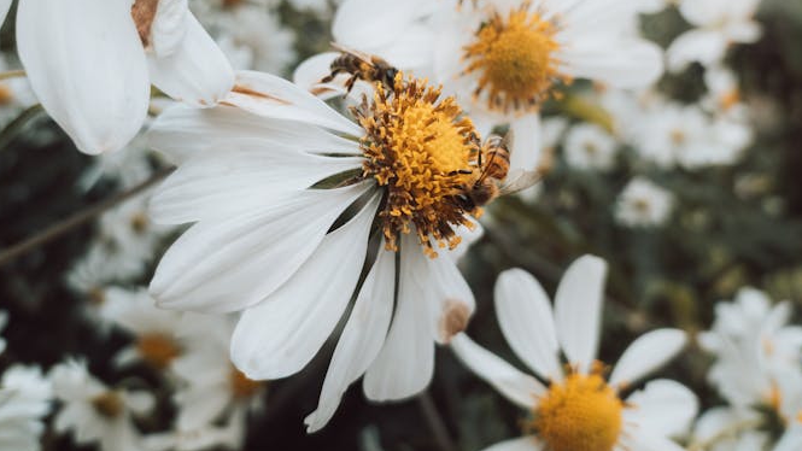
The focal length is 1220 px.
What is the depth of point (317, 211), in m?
0.159
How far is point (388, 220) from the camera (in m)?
0.166
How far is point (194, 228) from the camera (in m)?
0.146
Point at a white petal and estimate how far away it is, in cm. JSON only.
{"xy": [82, 33], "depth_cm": 14.2}
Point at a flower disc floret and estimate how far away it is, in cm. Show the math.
Pixel: (420, 160)
Opposite edges: (401, 74), (432, 252)
Apparent size = √((432 - 401)² + (252 - 74)²) = 181 px
Real size ≈ 2.5 cm
Distance from the camera = focal length × real size / apparent size = 1220 × 2.5 / 181 = 16.9 cm
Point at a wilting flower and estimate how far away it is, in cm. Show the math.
Pixel: (322, 229)
Opposite edges: (153, 133), (472, 309)
Apparent size = √((472 - 153)² + (309 - 133)²) = 364 px
Real size ≈ 4.7 cm
Distance from the camera = focal length × real size / apparent size = 1220 × 4.7 / 364 = 15.8 cm
